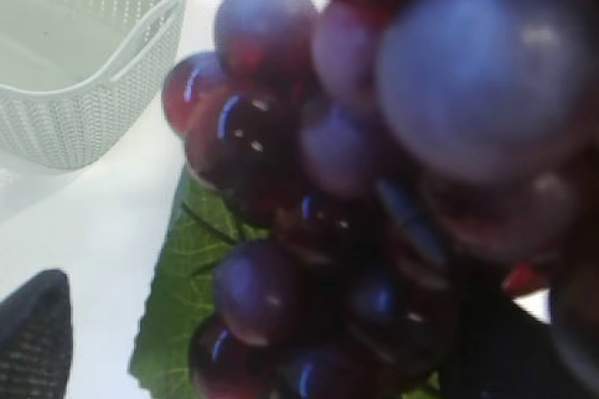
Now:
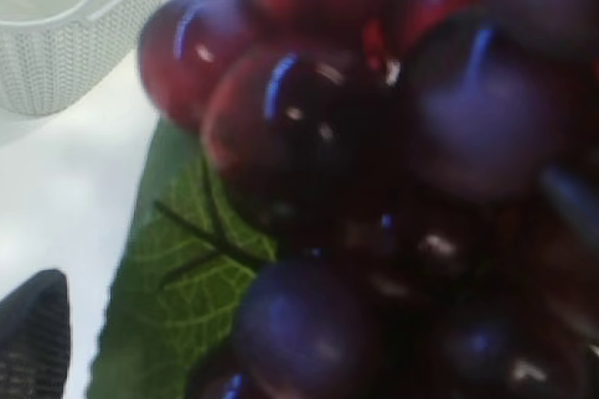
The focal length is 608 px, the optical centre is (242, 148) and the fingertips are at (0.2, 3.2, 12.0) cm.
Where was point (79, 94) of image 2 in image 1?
[108, 147]
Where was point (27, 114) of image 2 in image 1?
[64, 168]
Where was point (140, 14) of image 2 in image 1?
[157, 68]
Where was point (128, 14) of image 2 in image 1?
[146, 70]
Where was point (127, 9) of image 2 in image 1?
[144, 66]
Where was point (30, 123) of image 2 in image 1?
[67, 176]
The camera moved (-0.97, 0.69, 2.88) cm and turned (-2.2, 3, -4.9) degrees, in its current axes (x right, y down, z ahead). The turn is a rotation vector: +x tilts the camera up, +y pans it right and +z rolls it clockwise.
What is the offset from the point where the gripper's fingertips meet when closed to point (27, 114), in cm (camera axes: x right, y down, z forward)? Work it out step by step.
In image 1: (64, 168)
Lens distortion: small
With the camera's turn undone = (64, 168) rotated by (2.2, -3, 4.9) degrees = (29, 128)
Shift in y = 128 − 114 = 14 px
Pixels from centre = 128 − 148 = -20 px
Depth = (focal length × move down − pixels from centre × move ahead) / shift = (608 × 0.69 − (-20) × 2.88) / 14 = (419.52 − (-57.6)) / 14 = 477.12 / 14 = 34.1 cm
Right of the camera = (x − centre x) × depth / focal length = (27 − 242) × 34.1 / 608 = -12.1 cm
Down from the camera = (y − centre y) × depth / focal length = (114 − 148) × 34.1 / 608 = -1.9 cm
From the fingertips = (right, down, depth) − fingertips = (-12.1, -1.9, 34.1) − (0.2, 3.2, 12.0) = (-12.3, -5.1, 22.1) cm
Is that point where the fingertips would close? no
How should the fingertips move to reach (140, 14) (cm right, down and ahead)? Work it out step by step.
In image 1: (157, 68)
Lens distortion: small
With the camera's turn undone = (157, 68) rotated by (2.2, -3, 4.9) degrees = (132, 35)
Shift in y = 35 − 14 = 21 px
Pixels from centre = 35 − 148 = -113 px
Depth = (focal length × move down − pixels from centre × move ahead) / shift = (608 × 0.69 − (-113) × 2.88) / 21 = (419.52 − (-325.44)) / 21 = 744.96 / 21 = 35.5 cm
Right of the camera = (x − centre x) × depth / focal length = (140 − 242) × 35.5 / 608 = -6.0 cm
Down from the camera = (y − centre y) × depth / focal length = (14 − 148) × 35.5 / 608 = -7.8 cm
From the fingertips = (right, down, depth) − fingertips = (-6.0, -7.8, 35.5) − (0.2, 3.2, 12.0) = (-6.2, -11.0, 23.5) cm
Is that point where the fingertips would close? no
